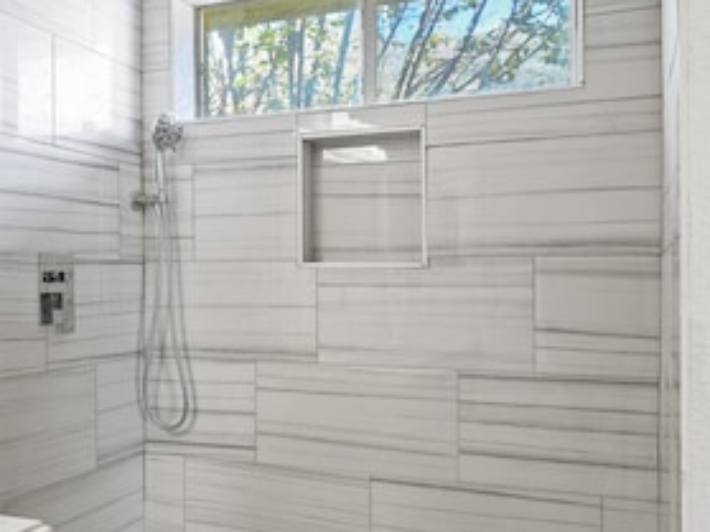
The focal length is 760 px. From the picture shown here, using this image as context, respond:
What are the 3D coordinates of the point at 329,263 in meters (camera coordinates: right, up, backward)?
(-0.09, 0.00, -2.48)

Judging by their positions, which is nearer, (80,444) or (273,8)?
(80,444)

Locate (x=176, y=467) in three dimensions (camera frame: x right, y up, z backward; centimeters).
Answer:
(-63, -71, -258)

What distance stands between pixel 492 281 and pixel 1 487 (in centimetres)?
152

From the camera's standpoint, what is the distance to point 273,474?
248 centimetres

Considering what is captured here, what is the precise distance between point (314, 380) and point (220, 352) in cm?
35

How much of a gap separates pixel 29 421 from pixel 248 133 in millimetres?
1156

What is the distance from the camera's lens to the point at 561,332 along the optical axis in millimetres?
2236

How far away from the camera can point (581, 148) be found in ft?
7.36

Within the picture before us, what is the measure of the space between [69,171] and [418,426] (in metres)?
1.34

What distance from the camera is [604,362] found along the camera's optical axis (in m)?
2.20

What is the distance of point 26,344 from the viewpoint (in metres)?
2.08

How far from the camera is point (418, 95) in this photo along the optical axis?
2515 millimetres

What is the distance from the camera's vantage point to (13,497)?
200cm

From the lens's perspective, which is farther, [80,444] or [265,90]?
[265,90]

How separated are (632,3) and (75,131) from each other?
1659mm

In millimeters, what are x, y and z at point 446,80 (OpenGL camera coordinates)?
(281, 588, -2509)

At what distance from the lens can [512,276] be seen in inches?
89.9

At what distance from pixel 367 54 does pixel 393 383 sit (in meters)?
1.09

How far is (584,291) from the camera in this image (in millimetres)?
2222
